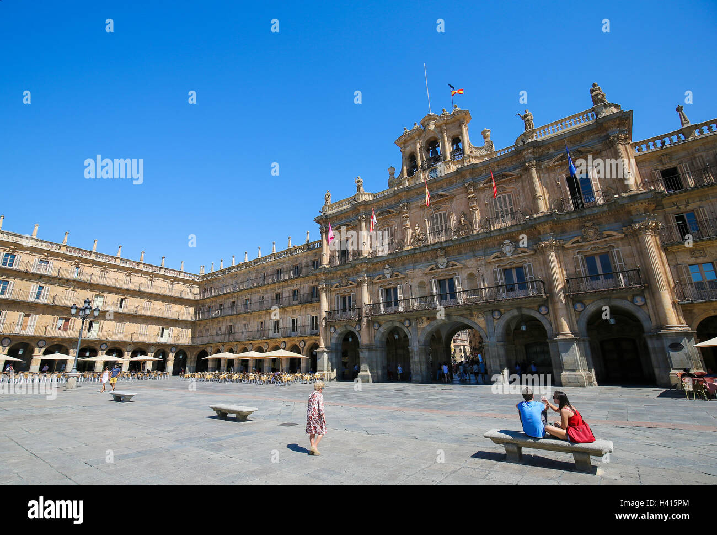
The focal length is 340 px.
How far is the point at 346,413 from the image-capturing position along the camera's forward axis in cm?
1113

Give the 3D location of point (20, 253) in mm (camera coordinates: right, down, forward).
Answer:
(-33325, -1358, 33188)

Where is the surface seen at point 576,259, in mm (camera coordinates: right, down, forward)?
(12927, -458, 19969)

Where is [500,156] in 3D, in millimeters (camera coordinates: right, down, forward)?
(9924, -7747, 23547)

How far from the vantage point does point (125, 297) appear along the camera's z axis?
3975 cm

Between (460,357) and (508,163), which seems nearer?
(508,163)

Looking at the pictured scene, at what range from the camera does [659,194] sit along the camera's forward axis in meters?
17.8

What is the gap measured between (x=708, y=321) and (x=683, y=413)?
14.2m

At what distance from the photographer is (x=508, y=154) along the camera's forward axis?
23.1 metres

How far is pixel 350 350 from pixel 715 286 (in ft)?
83.7

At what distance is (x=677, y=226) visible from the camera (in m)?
19.1

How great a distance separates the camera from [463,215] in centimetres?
2467

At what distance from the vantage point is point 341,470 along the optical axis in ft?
16.6

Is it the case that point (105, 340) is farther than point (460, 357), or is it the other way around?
point (460, 357)

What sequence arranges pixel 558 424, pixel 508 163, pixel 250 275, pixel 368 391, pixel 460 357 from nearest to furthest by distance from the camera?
pixel 558 424
pixel 368 391
pixel 508 163
pixel 250 275
pixel 460 357

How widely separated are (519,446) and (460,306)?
17.7m

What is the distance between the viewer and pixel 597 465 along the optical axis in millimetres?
5027

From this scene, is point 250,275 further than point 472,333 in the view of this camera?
No

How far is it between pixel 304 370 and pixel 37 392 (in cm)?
1881

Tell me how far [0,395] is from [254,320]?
2287 centimetres

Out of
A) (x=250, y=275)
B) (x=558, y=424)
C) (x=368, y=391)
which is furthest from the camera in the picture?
(x=250, y=275)

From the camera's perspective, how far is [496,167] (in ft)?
78.5

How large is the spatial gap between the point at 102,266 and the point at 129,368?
40.7ft
